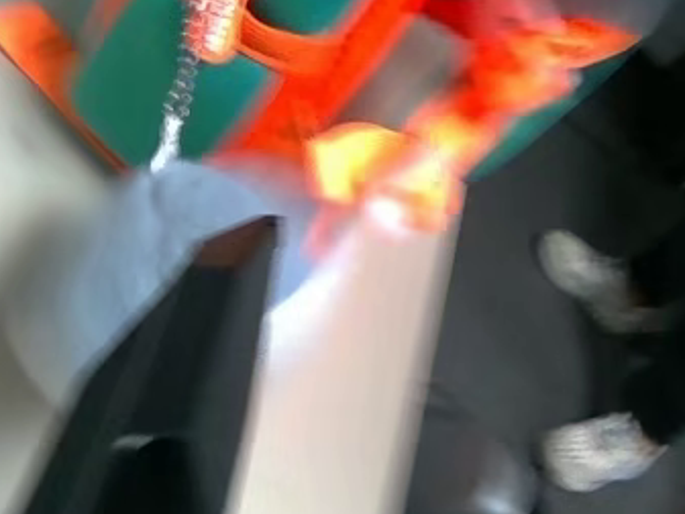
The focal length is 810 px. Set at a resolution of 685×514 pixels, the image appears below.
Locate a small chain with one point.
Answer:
[190, 49]

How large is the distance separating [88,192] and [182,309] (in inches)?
9.14

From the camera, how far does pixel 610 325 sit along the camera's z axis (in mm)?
1625

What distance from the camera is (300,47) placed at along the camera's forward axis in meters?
0.25

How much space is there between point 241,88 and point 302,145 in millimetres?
36

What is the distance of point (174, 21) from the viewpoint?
0.839 ft

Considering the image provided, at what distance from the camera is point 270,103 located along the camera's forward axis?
0.27 metres

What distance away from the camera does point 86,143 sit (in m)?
0.32

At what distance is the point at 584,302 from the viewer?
163.1cm

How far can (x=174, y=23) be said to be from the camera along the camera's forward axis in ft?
0.84

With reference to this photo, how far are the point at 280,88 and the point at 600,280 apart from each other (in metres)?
1.46

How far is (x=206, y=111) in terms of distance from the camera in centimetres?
27.5

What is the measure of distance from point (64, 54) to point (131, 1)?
7.3cm

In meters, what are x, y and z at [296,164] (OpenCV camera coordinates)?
(-0.016, -0.034, 0.294)

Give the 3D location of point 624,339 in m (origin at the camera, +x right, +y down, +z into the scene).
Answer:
(0.583, 0.171, 1.623)
